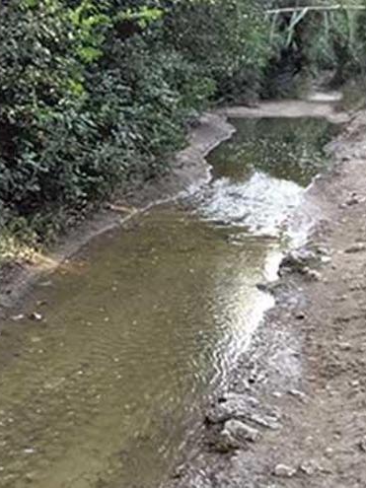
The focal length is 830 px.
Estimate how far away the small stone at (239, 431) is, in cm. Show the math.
Edges: (224, 422), (256, 438)
Physical span ≈ 24.1 cm
Span in pixels = sqrt((256 - 224)^2 + (438 - 422)^2) = 36 px
Depth = focal length * physical span / span in pixels = 830 * 24.1 / 36 = 555.6 cm
